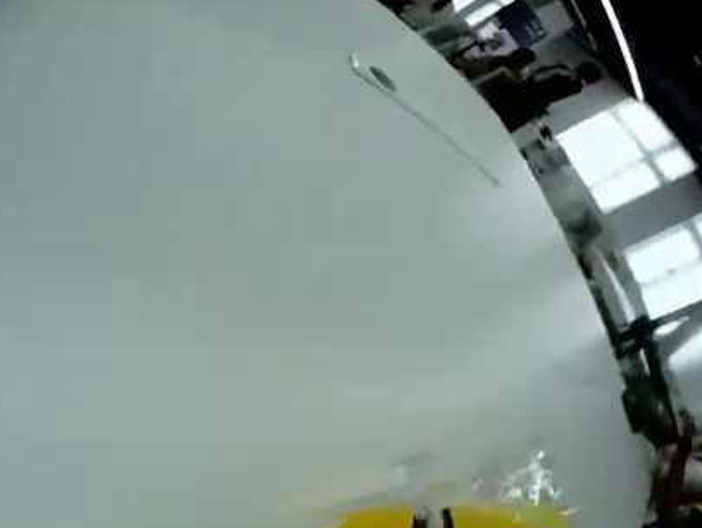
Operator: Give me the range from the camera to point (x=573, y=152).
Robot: 448.9 cm
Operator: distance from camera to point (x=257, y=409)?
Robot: 11.1 cm
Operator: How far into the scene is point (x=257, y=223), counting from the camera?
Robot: 15.5 cm
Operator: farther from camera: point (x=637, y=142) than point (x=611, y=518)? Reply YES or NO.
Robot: YES
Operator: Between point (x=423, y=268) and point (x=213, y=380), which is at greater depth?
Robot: point (x=423, y=268)
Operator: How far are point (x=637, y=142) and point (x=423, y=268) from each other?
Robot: 560.0 cm
